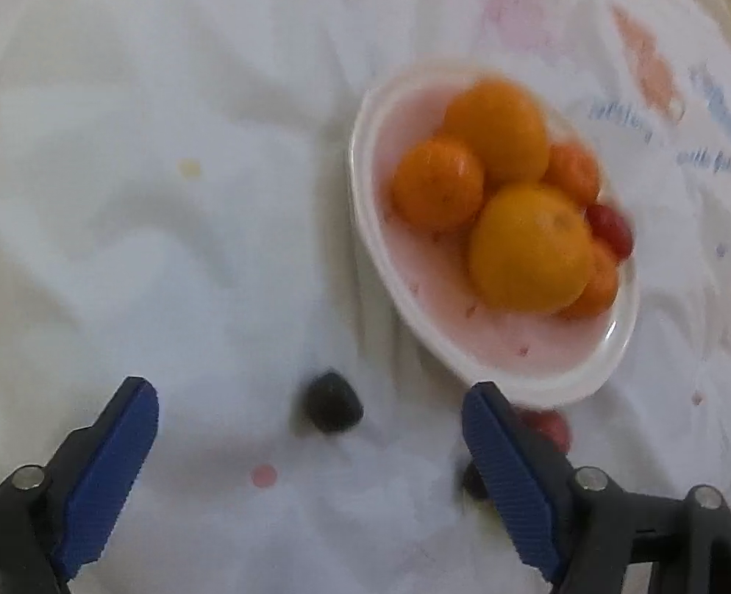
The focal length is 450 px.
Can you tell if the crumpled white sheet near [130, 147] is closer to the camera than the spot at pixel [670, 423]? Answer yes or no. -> Yes
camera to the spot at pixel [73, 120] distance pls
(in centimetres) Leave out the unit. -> 15.3
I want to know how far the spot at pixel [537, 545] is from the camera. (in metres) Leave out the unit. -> 0.071
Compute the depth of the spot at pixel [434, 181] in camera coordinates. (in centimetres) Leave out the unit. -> 19.5
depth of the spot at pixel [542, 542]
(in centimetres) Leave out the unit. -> 7.0
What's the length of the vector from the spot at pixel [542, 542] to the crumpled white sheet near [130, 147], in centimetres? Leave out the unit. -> 18.9
